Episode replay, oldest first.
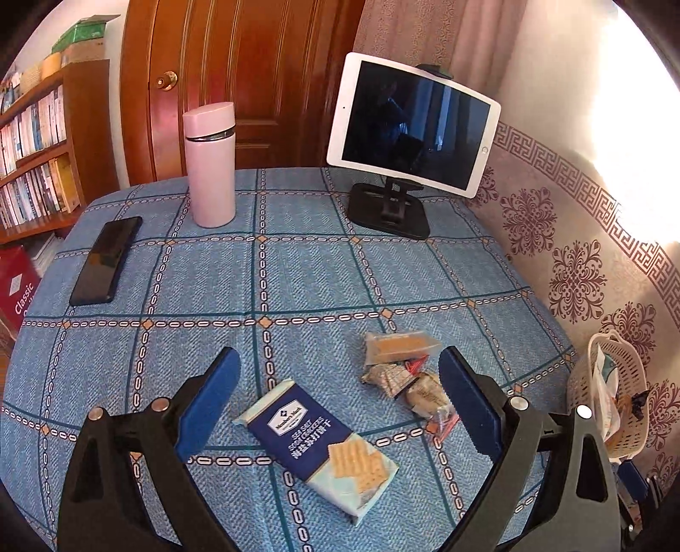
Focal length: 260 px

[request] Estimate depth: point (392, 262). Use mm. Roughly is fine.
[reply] 338
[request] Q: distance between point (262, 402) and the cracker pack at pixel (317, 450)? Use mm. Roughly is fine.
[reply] 54
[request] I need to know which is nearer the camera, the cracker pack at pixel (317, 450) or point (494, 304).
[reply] cracker pack at pixel (317, 450)
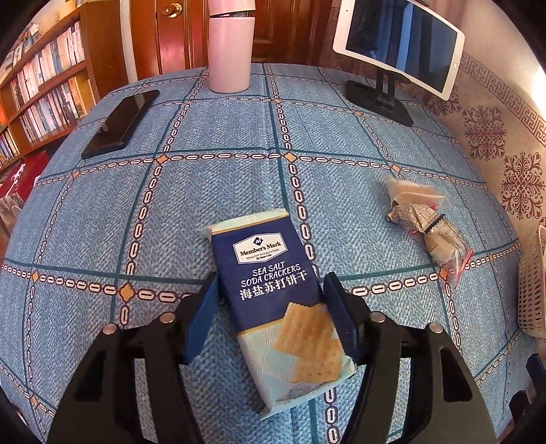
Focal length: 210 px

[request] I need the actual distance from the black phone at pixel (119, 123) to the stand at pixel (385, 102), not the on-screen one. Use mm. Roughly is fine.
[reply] 420
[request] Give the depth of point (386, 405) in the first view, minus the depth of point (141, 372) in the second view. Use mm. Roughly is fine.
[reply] 119
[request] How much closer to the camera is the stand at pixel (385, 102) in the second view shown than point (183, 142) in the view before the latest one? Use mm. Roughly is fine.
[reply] 427
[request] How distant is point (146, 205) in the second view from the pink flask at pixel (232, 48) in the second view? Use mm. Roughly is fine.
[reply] 238
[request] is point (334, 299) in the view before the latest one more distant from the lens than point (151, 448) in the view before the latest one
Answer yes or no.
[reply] yes
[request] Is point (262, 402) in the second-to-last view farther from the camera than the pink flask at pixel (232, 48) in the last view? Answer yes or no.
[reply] no
